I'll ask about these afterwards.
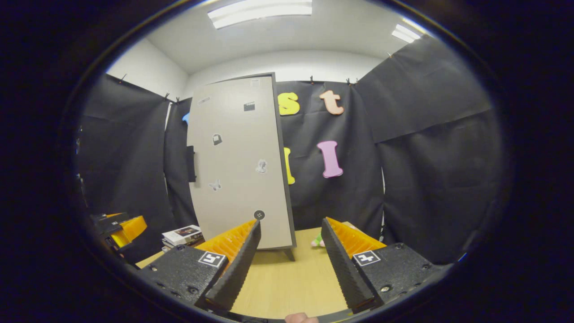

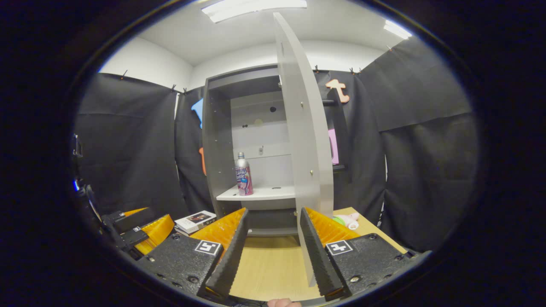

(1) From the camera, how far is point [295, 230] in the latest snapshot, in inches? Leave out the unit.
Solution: 20.5
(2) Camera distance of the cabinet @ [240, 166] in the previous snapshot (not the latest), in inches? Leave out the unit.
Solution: 19.9
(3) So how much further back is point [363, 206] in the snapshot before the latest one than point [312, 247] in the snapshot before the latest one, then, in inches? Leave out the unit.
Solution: 15.3
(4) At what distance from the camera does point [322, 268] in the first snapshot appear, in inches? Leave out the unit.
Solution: 17.7
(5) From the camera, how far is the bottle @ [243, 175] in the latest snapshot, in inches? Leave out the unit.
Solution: 22.8
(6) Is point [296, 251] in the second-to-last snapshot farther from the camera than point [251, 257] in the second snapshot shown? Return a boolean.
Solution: true
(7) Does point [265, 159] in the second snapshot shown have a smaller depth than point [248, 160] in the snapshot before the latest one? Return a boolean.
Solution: false
